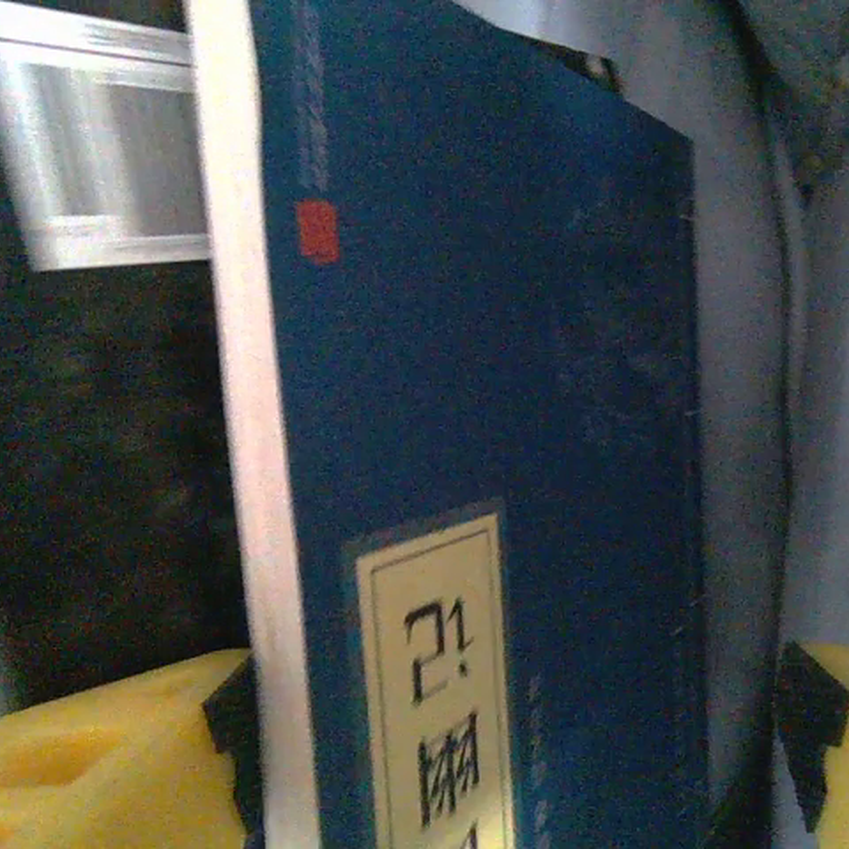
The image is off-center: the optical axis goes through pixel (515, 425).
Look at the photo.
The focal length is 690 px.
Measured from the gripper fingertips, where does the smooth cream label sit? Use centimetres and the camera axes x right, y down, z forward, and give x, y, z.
(-1.3, -0.8, -0.3)
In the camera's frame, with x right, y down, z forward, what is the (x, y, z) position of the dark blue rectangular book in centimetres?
(-0.9, -2.4, 9.4)
